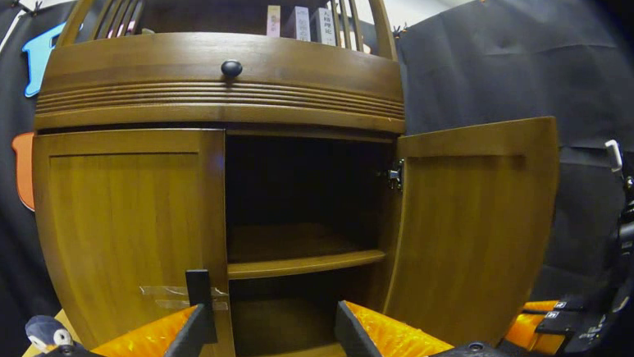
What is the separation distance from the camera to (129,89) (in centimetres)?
24.1

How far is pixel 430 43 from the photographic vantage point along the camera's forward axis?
38.50 inches

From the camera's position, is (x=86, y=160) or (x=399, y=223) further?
(x=399, y=223)

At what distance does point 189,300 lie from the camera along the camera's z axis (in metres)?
0.269

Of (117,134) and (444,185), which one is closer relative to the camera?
(117,134)

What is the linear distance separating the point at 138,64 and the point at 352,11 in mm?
545

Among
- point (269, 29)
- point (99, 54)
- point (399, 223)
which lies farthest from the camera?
point (269, 29)

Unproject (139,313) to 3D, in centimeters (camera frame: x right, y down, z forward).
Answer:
(-24.5, 21.7, 26.2)

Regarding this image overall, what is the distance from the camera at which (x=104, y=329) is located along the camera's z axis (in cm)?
23.4

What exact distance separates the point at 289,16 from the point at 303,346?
0.945m

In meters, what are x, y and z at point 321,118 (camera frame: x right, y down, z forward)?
(0.007, -0.091, 0.344)

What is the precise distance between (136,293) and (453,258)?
42.1 cm

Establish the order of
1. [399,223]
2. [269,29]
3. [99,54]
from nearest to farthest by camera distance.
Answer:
[99,54] → [399,223] → [269,29]

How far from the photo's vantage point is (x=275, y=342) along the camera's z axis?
0.446 meters

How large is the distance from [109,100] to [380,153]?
1.359 feet

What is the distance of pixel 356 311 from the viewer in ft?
0.428

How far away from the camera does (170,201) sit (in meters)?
0.279

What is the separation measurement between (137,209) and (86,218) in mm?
75

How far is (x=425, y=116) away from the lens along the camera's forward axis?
105.4 centimetres

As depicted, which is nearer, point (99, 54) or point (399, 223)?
point (99, 54)

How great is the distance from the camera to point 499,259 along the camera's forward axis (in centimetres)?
22.0

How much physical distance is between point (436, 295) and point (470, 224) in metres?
0.122

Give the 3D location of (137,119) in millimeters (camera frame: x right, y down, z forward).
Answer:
(-205, -83, 247)
